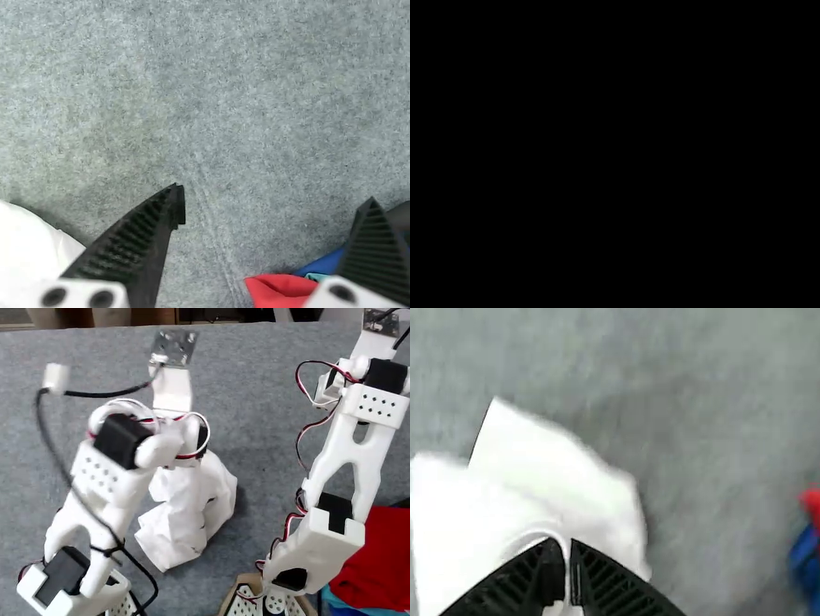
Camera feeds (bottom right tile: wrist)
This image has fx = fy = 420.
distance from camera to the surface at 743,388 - 0.366 m
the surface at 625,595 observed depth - 0.103 m
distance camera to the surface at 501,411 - 0.315 m
